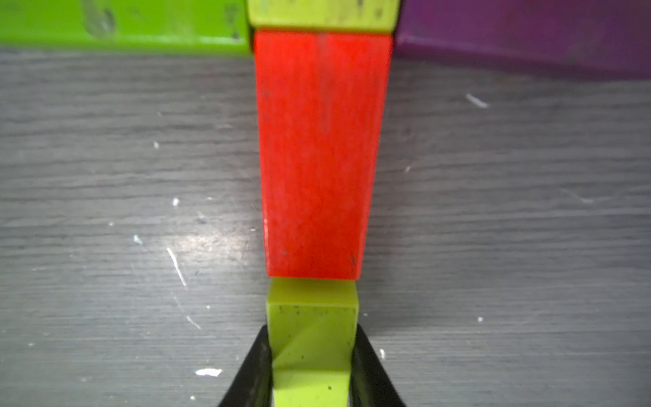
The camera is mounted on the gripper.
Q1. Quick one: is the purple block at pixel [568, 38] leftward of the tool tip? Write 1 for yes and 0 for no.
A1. 0

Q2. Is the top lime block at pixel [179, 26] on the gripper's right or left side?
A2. left

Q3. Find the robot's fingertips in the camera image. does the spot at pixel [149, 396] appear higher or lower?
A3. lower

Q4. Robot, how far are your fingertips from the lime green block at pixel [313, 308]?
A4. 3 cm

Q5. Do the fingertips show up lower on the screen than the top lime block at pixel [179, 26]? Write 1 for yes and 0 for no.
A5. 1

